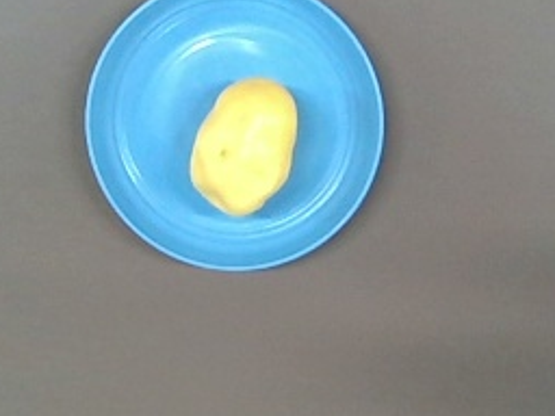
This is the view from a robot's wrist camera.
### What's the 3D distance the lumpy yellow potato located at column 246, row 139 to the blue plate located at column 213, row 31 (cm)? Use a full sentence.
The distance of the lumpy yellow potato located at column 246, row 139 from the blue plate located at column 213, row 31 is about 8.5 centimeters.

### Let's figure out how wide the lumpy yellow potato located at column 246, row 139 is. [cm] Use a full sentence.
The estimated width of the lumpy yellow potato located at column 246, row 139 is 6.2 centimeters.

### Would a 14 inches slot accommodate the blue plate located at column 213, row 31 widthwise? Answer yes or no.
Yes

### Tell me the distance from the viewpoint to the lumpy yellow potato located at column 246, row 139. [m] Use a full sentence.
The range from the camera to the lumpy yellow potato located at column 246, row 139 is 0.535 meters.

